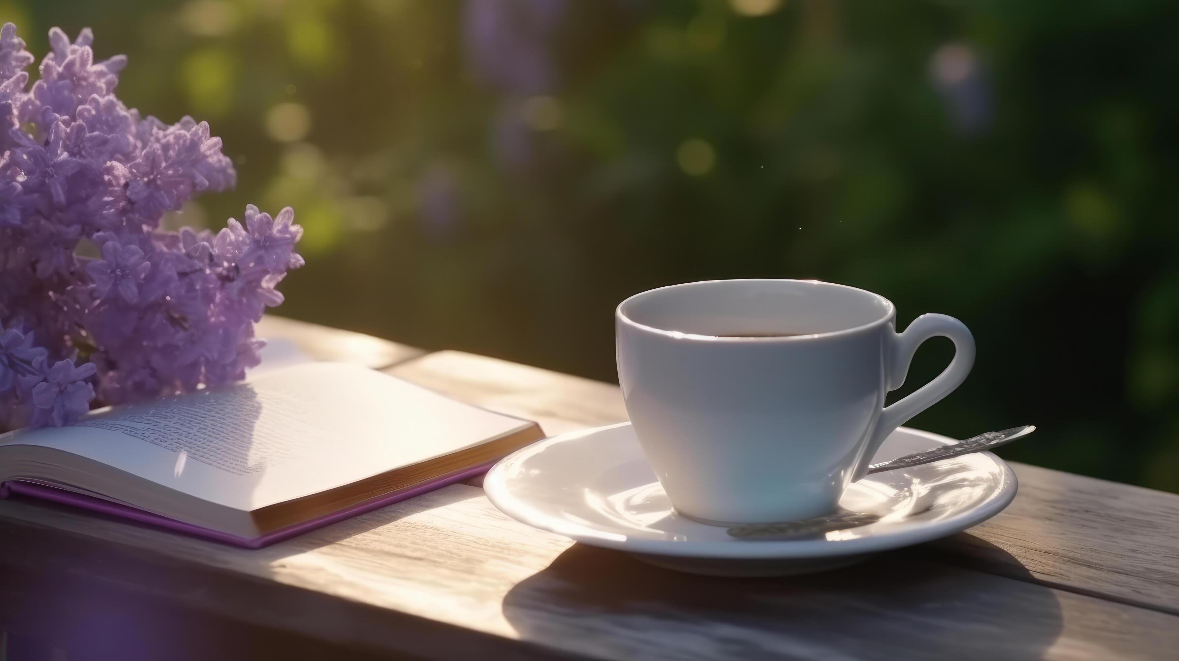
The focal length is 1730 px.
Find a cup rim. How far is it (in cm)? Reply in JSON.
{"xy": [756, 339], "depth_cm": 49.0}
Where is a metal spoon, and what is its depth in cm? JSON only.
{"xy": [861, 517], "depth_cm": 51.6}
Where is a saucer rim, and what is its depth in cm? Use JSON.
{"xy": [743, 544], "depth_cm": 47.7}
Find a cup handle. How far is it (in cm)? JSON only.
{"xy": [927, 391], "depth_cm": 53.5}
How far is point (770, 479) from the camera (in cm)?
50.9
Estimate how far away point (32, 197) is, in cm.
61.5
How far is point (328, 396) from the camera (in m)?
0.642
